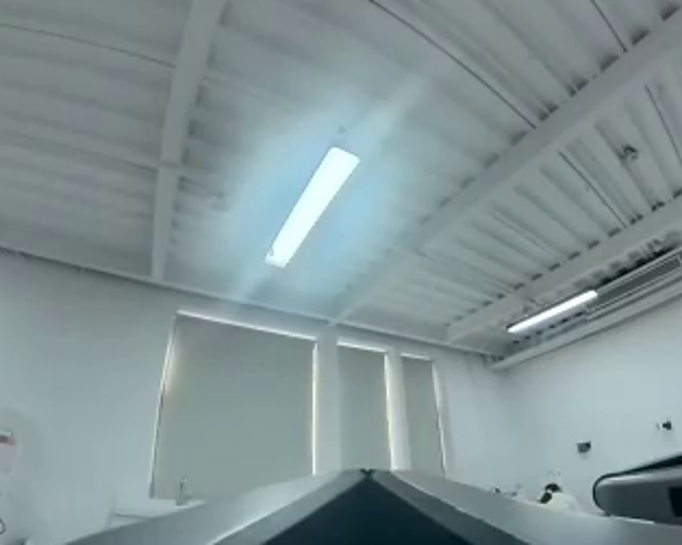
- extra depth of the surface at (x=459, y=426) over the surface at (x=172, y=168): 2.17 m
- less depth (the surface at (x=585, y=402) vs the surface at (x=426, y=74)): the surface at (x=426, y=74)
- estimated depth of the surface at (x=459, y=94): 1.68 m
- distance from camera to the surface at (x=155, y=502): 2.17 m
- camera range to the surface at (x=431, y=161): 2.11 m
